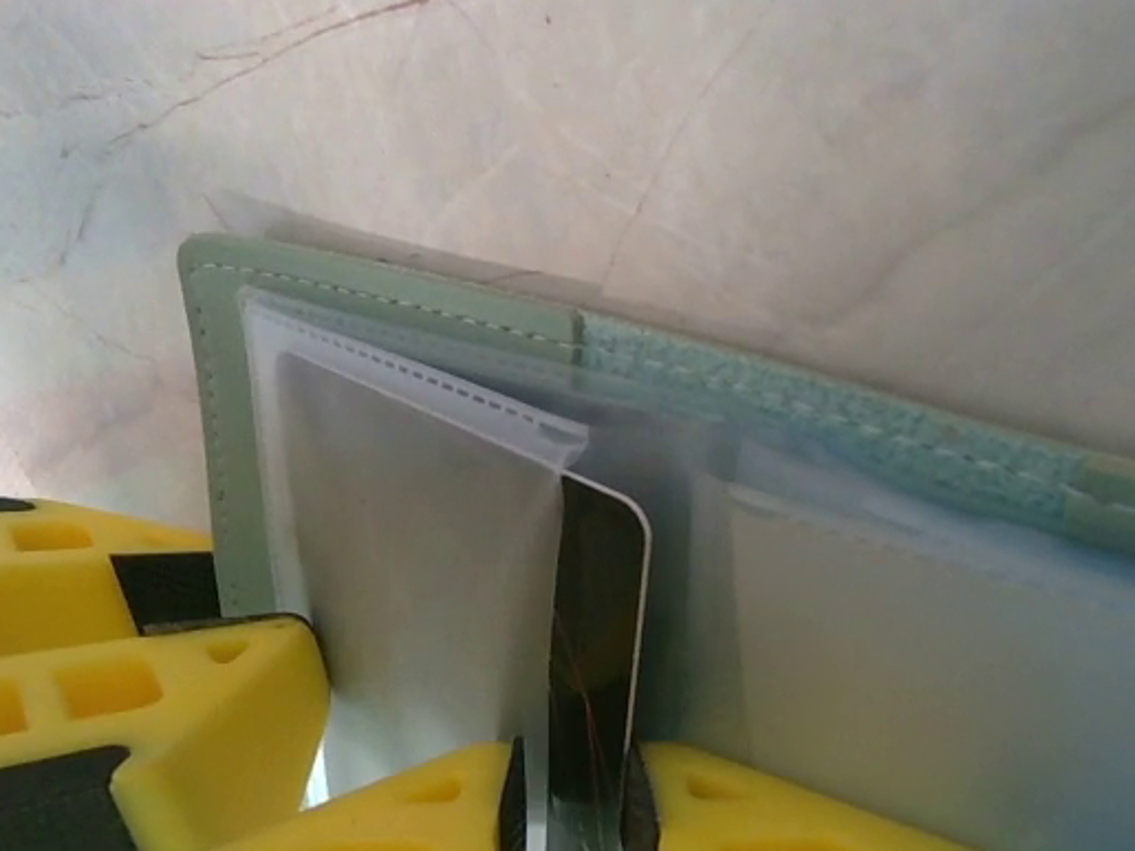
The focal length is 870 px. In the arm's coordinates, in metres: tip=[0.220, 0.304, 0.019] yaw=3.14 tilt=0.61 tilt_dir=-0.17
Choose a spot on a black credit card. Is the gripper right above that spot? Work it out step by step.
Black credit card: pixel (598, 638)
Going straight down, the gripper lands at: (580, 782)
Gap right in the image: about 0.001 m
Gap up in the image: about 0.018 m
Image right, in the arm's axes = (cos(yaw), sin(yaw)) = (cos(3.14), sin(3.14)) = (-1.000, 0.002)
Image up, in the arm's axes = (-sin(yaw), cos(yaw)) = (-0.002, -1.000)
Move = gap right * image right + gap up * image up = 0.001 * (-1.000, 0.002) + 0.018 * (-0.002, -1.000) = (-0.001, -0.018) m
Target = tip + move = (0.220, 0.304) + (-0.001, -0.018) = (0.219, 0.286) m
Distance to move = sqrt((-0.001)^2 + (-0.018)^2) = 0.018 m
Lined up (within 0.02 m)? 0.018 < 0.02, so yes
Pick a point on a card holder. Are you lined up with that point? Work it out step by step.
Card holder: pixel (858, 428)
Going straight down, the gripper lands at: (580, 782)
Gap right in the image: about 0.023 m
Gap up in the image: about 0.042 m
Image right, in the arm's axes = (cos(yaw), sin(yaw)) = (cos(3.14), sin(3.14)) = (-1.000, 0.002)
Image up, in the arm's axes = (-sin(yaw), cos(yaw)) = (-0.002, -1.000)
Move = gap right * image right + gap up * image up = 0.023 * (-1.000, 0.002) + 0.042 * (-0.002, -1.000) = (-0.023, -0.042) m
Target = tip + move = (0.220, 0.304) + (-0.023, -0.042) = (0.197, 0.262) m
Distance to move = sqrt((-0.023)^2 + (-0.042)^2) = 0.048 m
Lined up (within 0.02 m)? 0.048 >= 0.02, so no
